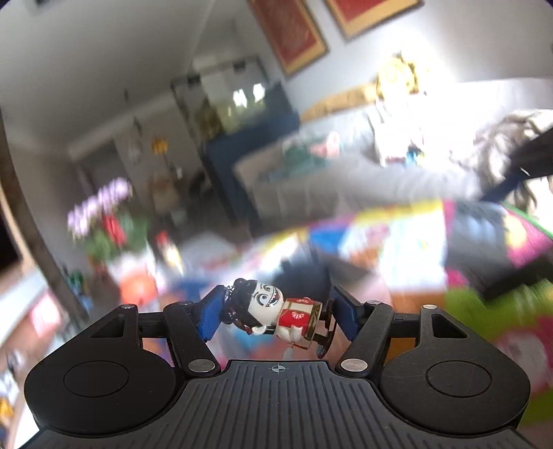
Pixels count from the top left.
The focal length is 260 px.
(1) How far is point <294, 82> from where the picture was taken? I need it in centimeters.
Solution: Looks like 218 cm.
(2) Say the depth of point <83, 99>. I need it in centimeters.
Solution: It's about 286 cm away.
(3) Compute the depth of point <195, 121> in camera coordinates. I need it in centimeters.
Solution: Point <195, 121> sits about 232 cm away.
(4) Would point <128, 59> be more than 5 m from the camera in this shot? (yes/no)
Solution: no
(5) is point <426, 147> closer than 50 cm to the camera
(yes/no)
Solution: no
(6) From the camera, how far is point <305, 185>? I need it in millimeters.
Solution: 1381 mm or so.
